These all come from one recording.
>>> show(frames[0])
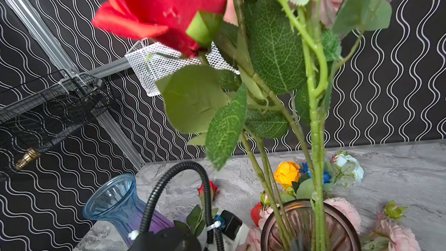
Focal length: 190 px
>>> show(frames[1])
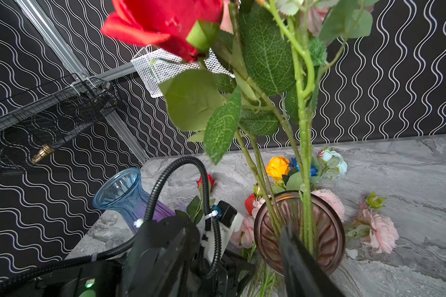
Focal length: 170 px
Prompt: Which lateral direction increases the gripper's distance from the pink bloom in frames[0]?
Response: Left.

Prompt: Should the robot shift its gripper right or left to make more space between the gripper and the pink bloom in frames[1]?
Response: Left.

